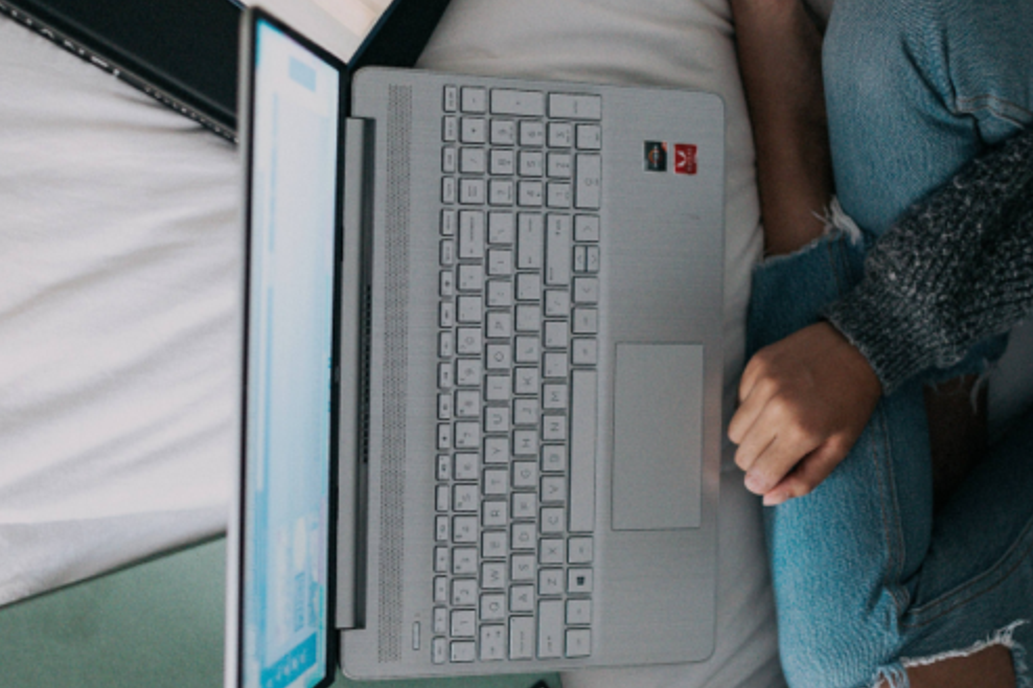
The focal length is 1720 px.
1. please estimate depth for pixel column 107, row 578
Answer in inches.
41.3 inches, roughly.
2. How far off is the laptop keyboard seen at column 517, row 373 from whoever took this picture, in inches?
40.1 inches from the camera.
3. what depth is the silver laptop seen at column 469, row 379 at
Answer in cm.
About 100.8 centimetres from the camera.
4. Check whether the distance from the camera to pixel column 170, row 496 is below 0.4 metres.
No.
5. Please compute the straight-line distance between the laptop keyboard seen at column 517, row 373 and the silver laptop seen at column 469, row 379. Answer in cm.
Around 3.0 centimetres, point to point.
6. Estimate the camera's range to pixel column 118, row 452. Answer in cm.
Close to 106.5 centimetres.
